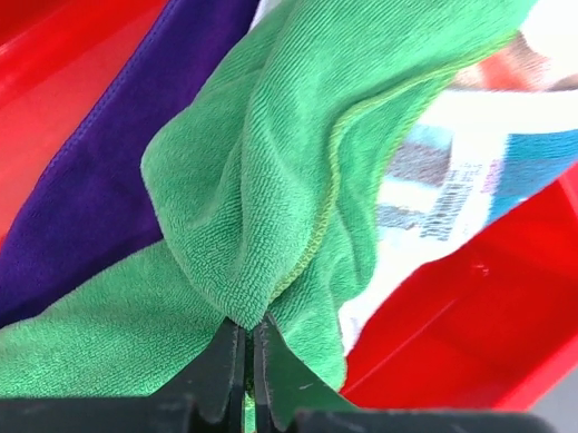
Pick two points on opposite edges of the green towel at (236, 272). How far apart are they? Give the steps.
Physical size ≈ 12.5 cm
Edges: (146, 181), (342, 379)
Size in the image = sqrt((342 - 146)^2 + (379 - 181)^2) = 279 px
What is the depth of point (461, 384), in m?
0.218
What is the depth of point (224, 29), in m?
0.216
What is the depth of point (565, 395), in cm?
30.9
